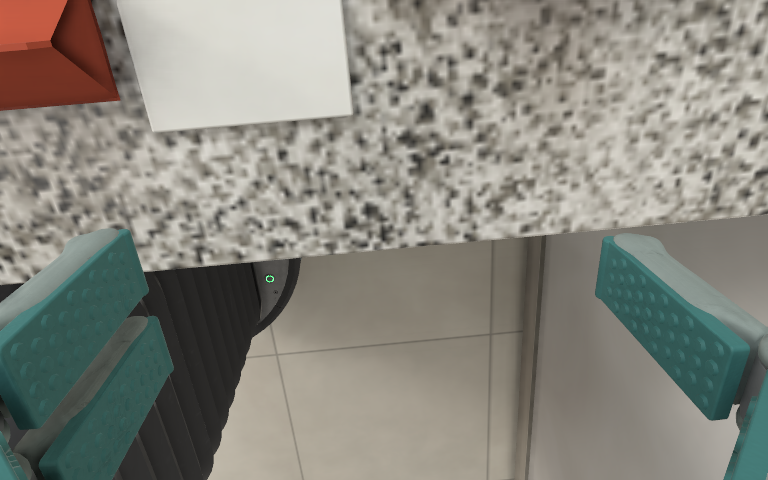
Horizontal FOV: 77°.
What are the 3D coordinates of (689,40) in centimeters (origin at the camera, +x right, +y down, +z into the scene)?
(13.5, -8.8, 21.4)

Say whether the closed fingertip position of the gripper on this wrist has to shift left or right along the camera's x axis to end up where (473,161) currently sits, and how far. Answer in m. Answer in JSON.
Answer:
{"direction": "right", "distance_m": 0.044}

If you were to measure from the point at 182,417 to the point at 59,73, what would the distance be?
477mm

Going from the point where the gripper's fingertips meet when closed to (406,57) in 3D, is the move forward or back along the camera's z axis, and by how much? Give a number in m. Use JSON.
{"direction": "forward", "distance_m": 0.079}

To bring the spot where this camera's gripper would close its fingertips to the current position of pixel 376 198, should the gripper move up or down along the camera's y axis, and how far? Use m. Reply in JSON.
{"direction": "up", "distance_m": 0.032}

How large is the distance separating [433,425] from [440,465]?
0.18m

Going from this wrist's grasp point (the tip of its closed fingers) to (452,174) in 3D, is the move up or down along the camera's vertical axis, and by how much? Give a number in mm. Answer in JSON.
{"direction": "up", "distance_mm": 43}

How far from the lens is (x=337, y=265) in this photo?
4.081 feet

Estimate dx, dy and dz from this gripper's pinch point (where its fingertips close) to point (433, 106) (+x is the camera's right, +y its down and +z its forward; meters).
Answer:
(0.024, -0.072, 0.088)

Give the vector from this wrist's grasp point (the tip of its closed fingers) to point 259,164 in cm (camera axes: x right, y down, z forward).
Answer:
(-5.7, -4.7, 9.5)

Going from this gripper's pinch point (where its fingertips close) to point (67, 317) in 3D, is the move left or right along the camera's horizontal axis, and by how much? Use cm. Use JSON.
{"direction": "left", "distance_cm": 6.0}

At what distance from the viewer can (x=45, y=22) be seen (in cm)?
17.4

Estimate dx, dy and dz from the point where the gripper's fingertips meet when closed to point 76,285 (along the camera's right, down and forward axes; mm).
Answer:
(-61, -3, -33)

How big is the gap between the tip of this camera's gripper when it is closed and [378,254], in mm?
1105

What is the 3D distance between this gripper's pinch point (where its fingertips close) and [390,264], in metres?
1.12

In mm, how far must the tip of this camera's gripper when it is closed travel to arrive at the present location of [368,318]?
1203

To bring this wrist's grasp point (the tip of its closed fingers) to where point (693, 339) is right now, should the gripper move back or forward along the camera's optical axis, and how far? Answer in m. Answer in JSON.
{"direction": "back", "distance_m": 0.035}

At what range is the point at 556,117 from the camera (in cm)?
22.6

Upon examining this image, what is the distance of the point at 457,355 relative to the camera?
1.39 m

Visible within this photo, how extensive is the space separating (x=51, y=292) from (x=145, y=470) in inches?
18.33
